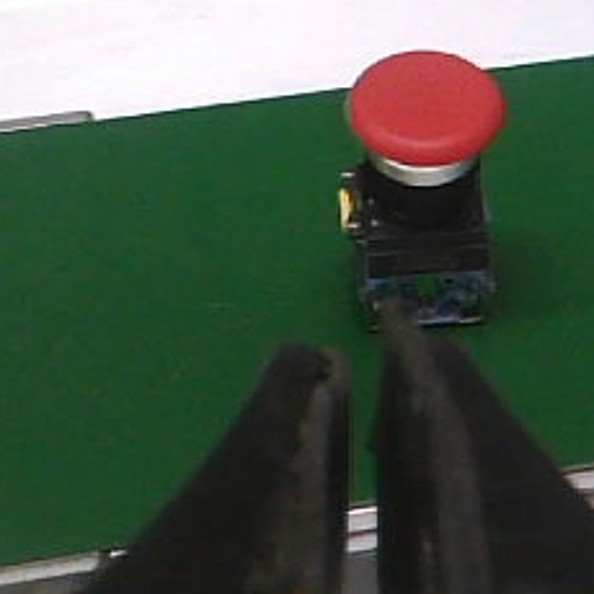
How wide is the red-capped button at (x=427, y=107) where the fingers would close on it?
I'd say 3.9 cm.
